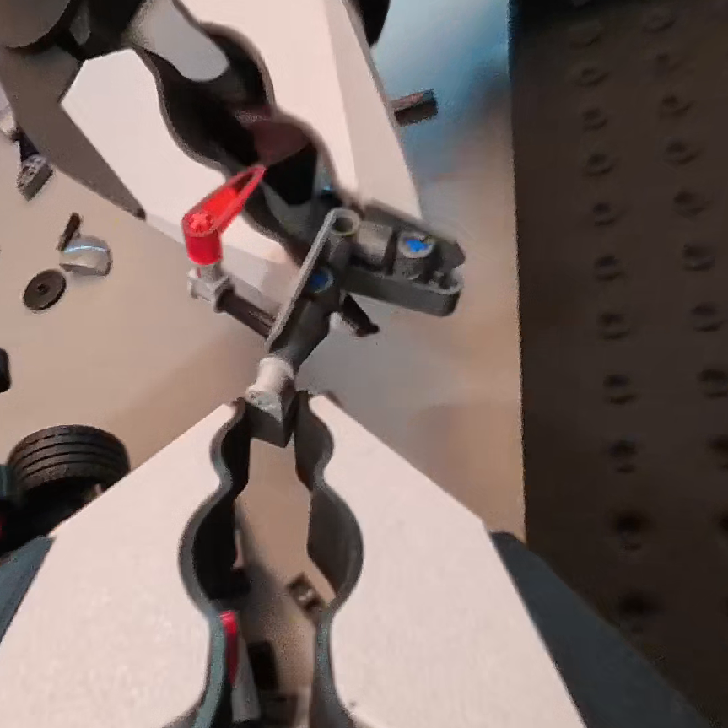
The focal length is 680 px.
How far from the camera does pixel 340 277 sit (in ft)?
0.48

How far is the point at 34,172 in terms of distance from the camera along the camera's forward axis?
0.37 meters

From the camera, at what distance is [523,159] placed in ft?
0.91

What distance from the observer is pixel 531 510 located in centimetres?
20.1

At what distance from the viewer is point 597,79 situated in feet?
0.91

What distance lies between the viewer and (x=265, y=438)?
13.5cm

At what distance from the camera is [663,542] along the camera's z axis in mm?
179

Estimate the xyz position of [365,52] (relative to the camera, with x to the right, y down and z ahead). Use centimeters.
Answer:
(-0.2, -6.7, 16.7)

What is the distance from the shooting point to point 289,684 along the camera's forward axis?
196 millimetres

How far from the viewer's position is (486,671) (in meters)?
0.07
